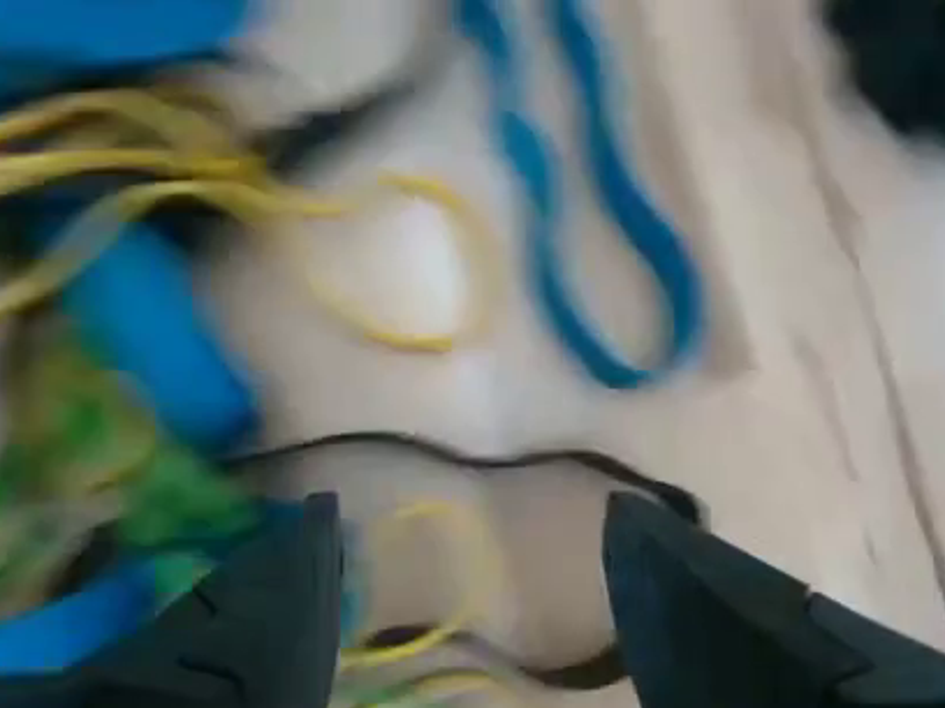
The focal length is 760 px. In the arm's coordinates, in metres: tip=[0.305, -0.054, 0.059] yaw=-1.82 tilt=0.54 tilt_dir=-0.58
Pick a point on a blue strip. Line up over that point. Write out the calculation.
Blue strip: pixel (649, 232)
Spot straight below the gripper: (399, 538)
Offset right in the picture ≈ 0.069 m
Offset up in the picture ≈ 0.083 m
Picture right, in the arm's axes = (cos(yaw), sin(yaw)) = (cos(-1.82), sin(-1.82)) = (-0.247, -0.969)
Picture up, in the arm's axes = (-sin(yaw), cos(yaw)) = (0.969, -0.247)
Move = offset right · picture right + offset up · picture up = 0.069 · (-0.247, -0.969) + 0.083 · (0.969, -0.247) = (0.063, -0.087) m
Goal = tip + move = (0.305, -0.054) + (0.063, -0.087) = (0.368, -0.141) m
Distance to move = √(0.063² + (-0.087)²) = 0.107 m
Already lined up (within 0.02 m)? 0.107 ≥ 0.02, so no
